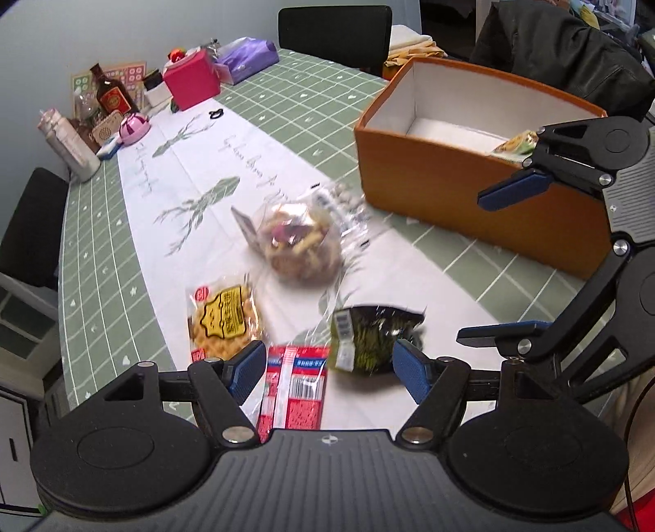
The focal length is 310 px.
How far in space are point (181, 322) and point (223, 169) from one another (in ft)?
0.860

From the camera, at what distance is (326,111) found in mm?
491

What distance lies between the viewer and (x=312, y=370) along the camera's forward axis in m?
0.272

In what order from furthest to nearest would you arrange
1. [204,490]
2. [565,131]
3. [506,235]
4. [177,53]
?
[177,53], [506,235], [565,131], [204,490]

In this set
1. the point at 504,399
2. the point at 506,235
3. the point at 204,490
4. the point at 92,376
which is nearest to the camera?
the point at 204,490

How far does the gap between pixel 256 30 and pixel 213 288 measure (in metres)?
1.005

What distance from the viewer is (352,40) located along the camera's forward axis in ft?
2.020

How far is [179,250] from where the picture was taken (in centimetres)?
39.1

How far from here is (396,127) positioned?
0.367 m

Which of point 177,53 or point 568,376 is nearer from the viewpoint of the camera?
point 568,376

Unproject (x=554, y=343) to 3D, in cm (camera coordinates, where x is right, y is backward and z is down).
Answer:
(9.2, -9.8, 2.8)

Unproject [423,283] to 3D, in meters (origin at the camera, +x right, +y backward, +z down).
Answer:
(0.095, -0.300, 0.010)

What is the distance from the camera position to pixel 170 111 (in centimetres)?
67.1

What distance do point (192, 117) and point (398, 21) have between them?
1144 mm

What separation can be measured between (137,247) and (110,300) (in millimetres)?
95

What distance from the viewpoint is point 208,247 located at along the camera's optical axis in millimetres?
380

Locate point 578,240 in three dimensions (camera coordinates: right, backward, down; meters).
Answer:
(0.243, -0.223, -0.033)

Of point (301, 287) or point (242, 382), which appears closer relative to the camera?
point (242, 382)

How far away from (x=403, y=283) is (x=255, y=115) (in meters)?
0.452

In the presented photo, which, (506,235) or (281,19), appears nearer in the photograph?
(506,235)

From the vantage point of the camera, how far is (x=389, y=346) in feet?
0.825

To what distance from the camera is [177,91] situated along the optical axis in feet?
1.948

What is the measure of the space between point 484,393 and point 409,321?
177 mm
